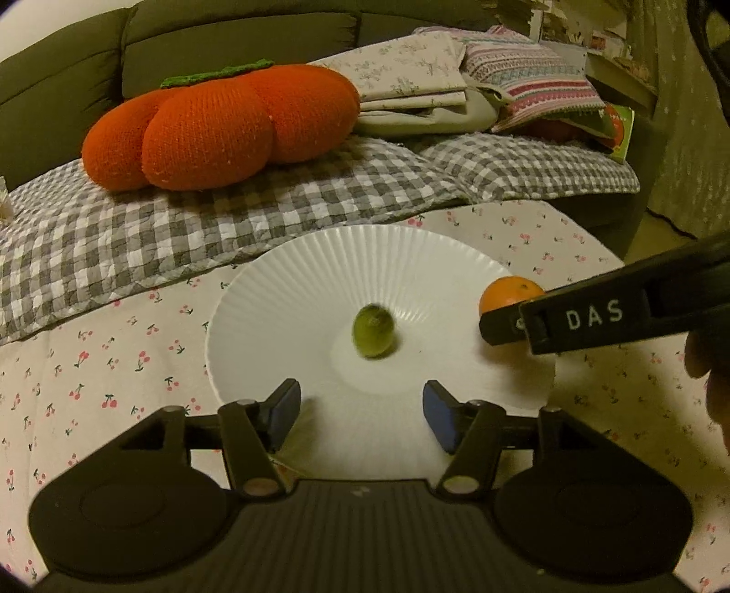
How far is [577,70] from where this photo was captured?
1.601ft

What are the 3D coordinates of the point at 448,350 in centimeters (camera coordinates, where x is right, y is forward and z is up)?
(6.0, 22.4, -2.9)

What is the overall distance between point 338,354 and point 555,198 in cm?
45.4

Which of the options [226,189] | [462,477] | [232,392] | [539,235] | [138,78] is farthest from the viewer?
[138,78]

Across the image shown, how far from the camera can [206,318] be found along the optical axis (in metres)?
0.249

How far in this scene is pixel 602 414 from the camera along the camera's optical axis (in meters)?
0.185

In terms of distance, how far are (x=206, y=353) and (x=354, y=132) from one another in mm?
450

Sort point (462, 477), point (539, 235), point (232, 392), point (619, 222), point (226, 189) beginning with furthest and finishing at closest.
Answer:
point (619, 222) > point (539, 235) > point (226, 189) > point (232, 392) > point (462, 477)

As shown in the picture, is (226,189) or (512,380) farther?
(226,189)

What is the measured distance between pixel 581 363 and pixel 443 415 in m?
0.173

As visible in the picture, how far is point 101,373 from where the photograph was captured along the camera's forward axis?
20.2cm

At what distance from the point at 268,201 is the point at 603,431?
0.346 m

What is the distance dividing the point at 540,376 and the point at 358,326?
0.113 m

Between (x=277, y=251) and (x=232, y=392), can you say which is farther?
(x=277, y=251)

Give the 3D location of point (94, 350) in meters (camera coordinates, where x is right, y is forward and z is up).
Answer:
(-0.222, 0.219, -0.037)

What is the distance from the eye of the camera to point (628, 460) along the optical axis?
5.6cm

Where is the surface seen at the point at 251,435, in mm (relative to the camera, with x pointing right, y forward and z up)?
(-28, 81, -33)

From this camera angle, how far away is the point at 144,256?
0.859ft

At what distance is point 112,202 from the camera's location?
27.9cm

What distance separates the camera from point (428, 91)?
456 millimetres

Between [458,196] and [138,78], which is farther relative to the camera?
[138,78]

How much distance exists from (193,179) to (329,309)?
17.2 cm

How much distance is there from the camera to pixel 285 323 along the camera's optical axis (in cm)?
22.3
